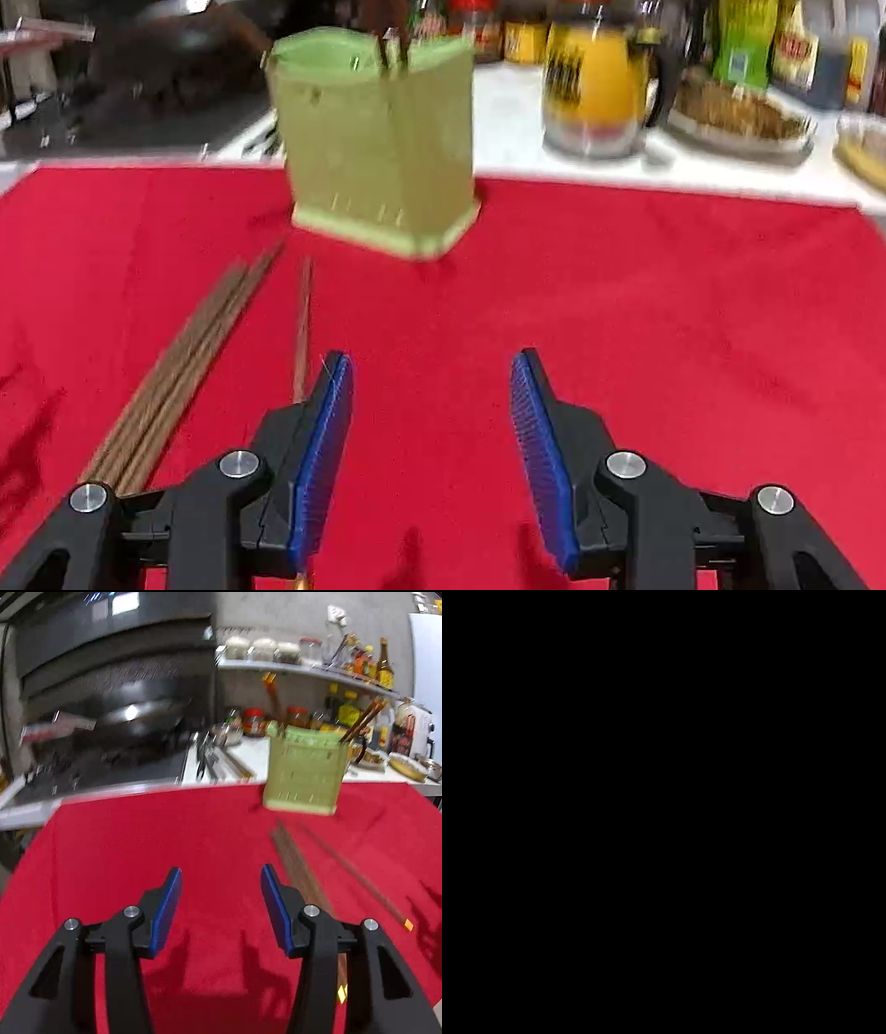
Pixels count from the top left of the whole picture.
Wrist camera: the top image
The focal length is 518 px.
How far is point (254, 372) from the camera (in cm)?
27.6
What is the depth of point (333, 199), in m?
0.376
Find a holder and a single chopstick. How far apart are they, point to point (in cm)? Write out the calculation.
Holder: at (382, 144), depth: about 32.4 cm
Single chopstick: at (303, 329), depth: about 30.1 cm
Offset across the image: about 12.2 cm
Depth offset = 32.4 - 30.1 = 2.3 cm
Distance = sqrt(offset across the image^2 + depth offset^2) = sqrt(12.2^2 + 2.3^2) = 12.4 cm
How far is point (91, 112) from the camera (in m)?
0.748
